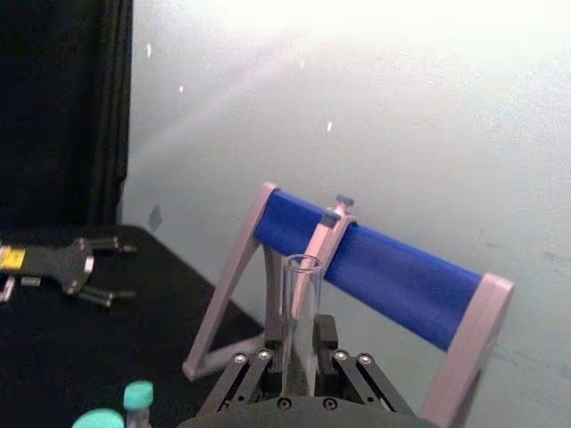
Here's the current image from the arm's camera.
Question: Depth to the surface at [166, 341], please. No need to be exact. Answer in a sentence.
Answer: Relative to the camera, the surface at [166, 341] sits at a depth of 53 centimeters.

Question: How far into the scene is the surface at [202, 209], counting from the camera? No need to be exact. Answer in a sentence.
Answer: The surface at [202, 209] has a depth from the camera of 76 centimeters.

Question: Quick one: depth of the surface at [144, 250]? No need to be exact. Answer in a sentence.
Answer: From the look of it, the surface at [144, 250] is 82 centimeters from the camera.

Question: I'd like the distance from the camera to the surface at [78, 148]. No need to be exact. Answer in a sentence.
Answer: From the viewpoint of this photo, the surface at [78, 148] is 95 centimeters away.

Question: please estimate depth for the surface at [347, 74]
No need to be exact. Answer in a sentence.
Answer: From the look of it, the surface at [347, 74] is 49 centimeters from the camera.

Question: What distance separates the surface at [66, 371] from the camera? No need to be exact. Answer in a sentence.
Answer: The z-distance from the camera to the surface at [66, 371] is 44 centimeters.

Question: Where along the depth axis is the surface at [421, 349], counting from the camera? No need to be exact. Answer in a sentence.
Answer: From the lens, the surface at [421, 349] is about 43 centimeters away.

